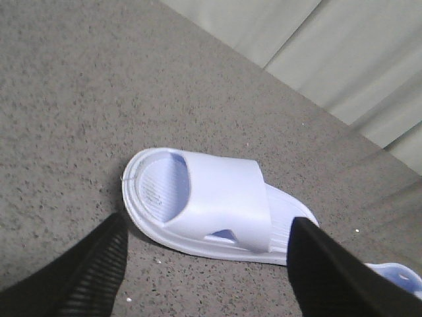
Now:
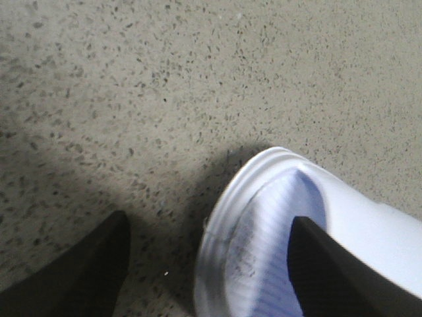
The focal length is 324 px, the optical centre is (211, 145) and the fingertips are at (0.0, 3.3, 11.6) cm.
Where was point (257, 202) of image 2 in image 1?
[152, 169]
